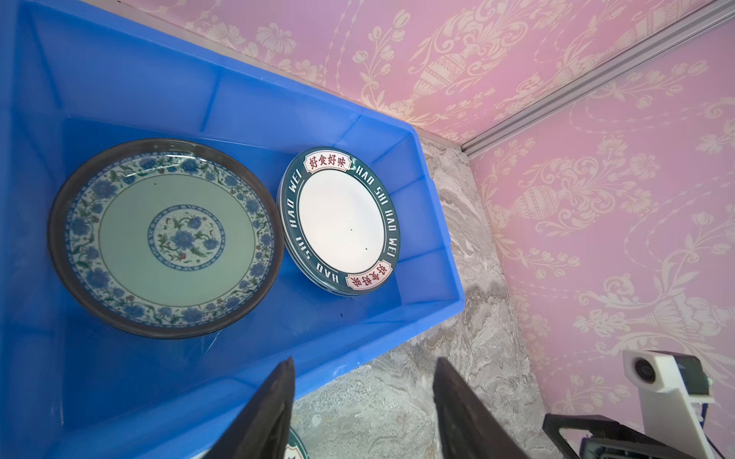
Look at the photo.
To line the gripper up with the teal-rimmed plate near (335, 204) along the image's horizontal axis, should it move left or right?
Left
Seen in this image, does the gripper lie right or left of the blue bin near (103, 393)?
Right
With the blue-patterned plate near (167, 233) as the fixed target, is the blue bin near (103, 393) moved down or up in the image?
Up
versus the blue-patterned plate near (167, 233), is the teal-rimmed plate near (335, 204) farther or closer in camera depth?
Farther
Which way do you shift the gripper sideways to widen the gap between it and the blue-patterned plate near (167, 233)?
Right
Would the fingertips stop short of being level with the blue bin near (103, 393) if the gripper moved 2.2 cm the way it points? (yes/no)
Yes
